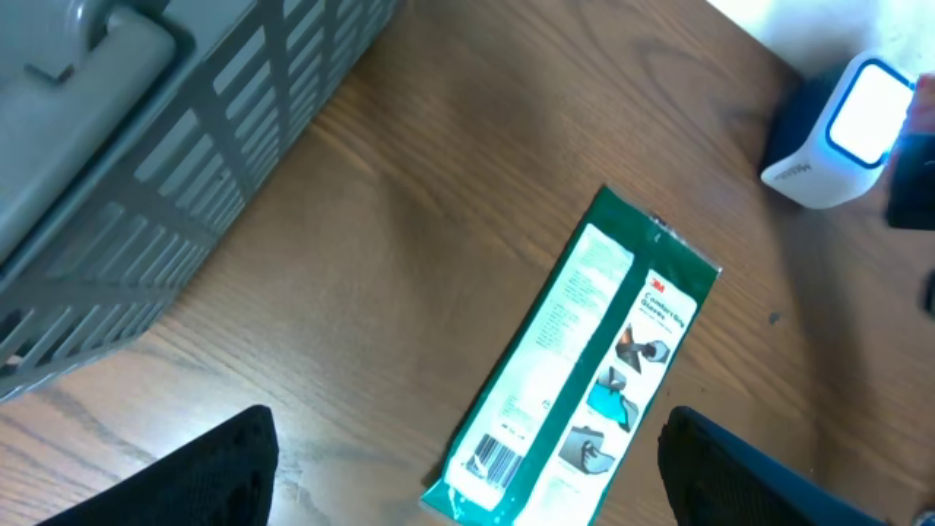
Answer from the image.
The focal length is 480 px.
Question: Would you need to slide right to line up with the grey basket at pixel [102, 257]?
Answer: Nope.

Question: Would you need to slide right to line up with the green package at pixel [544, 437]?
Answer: Yep.

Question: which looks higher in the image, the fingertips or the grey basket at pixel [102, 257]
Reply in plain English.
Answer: In the image, the grey basket at pixel [102, 257] appears higher than the fingertips.

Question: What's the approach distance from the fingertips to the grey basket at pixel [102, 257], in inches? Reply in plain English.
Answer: The gripper's remaining advance to be level with the grey basket at pixel [102, 257] is 2.6 in.

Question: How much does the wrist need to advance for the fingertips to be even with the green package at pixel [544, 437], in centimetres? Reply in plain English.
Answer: The approach depth from the fingertips to the green package at pixel [544, 437] is about 20.4 cm.

